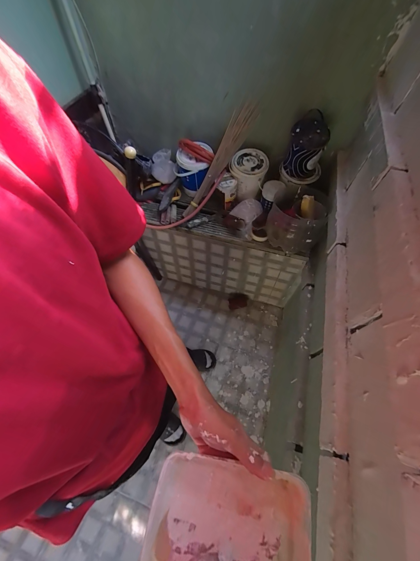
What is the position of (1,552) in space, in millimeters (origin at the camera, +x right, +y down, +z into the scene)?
(-830, 1088, 988)

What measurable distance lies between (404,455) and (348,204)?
78.3 cm

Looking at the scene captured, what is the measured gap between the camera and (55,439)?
0.828 feet

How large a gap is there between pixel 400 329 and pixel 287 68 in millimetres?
939

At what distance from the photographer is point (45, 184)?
197 millimetres

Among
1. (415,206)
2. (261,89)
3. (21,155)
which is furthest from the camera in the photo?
(261,89)

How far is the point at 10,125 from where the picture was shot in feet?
0.548

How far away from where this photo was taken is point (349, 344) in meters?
0.605

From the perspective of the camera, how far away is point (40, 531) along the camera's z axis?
33.4cm

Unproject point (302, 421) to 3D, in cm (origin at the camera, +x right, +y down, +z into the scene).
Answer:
(29.2, 44.5, 74.0)

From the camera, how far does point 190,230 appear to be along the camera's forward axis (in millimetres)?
1178

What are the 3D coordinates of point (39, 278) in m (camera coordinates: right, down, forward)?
(-0.131, -0.001, 0.190)

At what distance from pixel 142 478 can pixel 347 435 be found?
3.439ft

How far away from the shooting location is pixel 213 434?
0.274 metres

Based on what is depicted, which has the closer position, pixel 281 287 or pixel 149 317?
pixel 149 317

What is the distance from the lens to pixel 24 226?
178mm

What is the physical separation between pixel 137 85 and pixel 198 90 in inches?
11.87

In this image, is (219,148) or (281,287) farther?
(281,287)

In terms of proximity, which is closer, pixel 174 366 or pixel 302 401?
pixel 174 366

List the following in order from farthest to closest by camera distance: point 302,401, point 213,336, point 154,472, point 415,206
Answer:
point 213,336, point 154,472, point 302,401, point 415,206

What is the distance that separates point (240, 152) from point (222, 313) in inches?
35.59

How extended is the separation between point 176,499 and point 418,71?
0.963 metres

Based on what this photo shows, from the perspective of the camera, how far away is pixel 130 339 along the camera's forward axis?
36.2 cm
